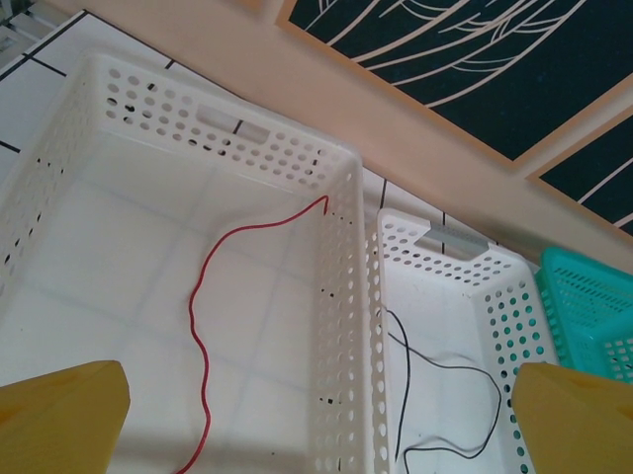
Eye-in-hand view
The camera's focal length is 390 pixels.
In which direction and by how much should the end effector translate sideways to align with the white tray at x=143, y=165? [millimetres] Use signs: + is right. -163
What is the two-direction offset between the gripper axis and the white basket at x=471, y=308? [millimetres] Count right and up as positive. +188, -215
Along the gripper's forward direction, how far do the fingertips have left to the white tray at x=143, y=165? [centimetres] 28.7
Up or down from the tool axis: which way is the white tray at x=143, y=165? down
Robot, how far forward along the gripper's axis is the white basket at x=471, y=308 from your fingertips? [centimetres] 32.0
